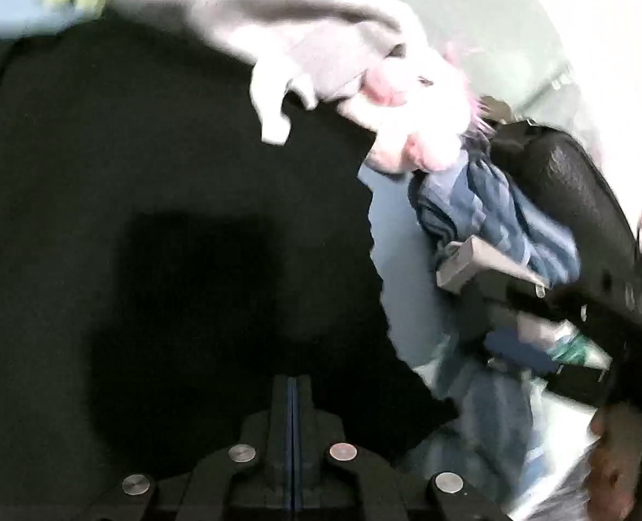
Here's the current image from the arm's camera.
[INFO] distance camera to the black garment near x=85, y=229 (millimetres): 147
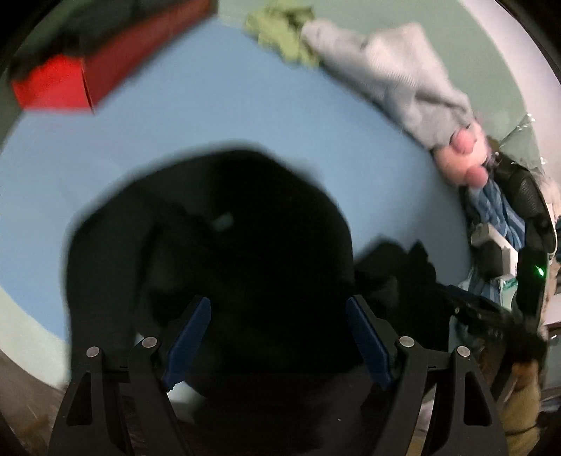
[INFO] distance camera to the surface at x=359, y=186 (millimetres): 237
